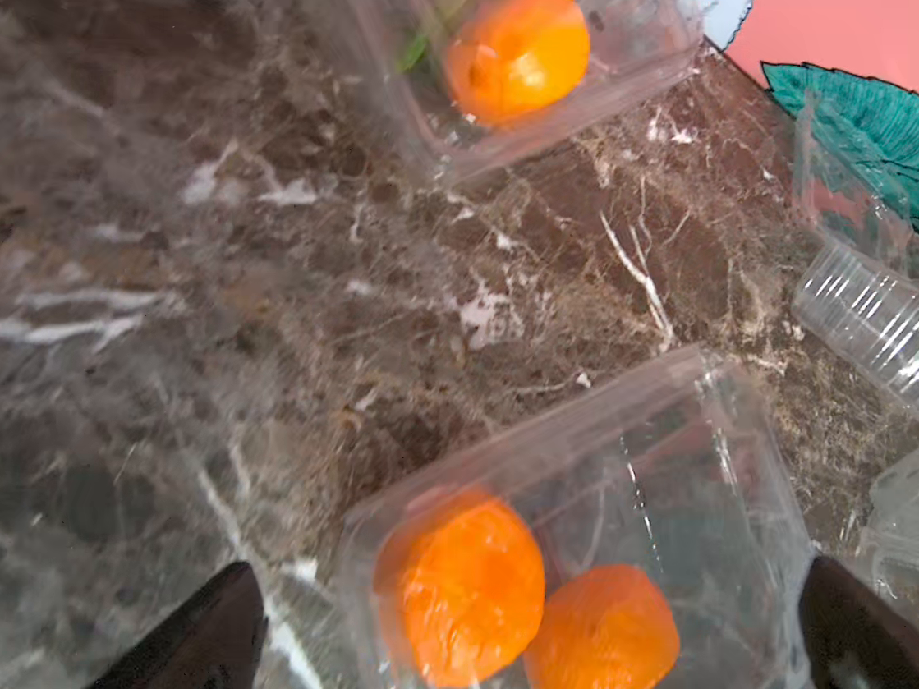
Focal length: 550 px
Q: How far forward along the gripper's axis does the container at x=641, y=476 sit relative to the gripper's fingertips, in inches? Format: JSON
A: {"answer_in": 5.7}
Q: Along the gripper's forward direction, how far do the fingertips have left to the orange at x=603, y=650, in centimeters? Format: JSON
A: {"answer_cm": 5.6}
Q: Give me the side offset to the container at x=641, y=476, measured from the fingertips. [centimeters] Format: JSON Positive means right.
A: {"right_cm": 5.9}
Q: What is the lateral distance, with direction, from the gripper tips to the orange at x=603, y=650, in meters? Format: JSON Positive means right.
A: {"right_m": 0.027}
